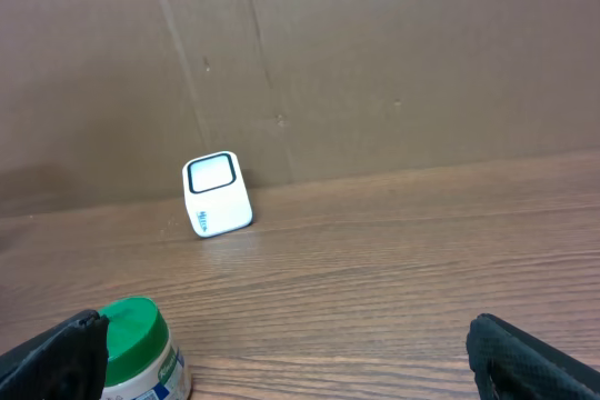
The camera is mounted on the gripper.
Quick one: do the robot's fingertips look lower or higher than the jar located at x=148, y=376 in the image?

In the image, the robot's fingertips appear higher than the jar located at x=148, y=376.

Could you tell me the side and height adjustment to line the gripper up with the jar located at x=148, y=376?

I'd say 10.7 centimeters left and 15.0 centimeters down.

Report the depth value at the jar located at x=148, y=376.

Roughly 25.5 centimeters from the viewpoint.

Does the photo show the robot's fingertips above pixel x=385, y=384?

Yes.

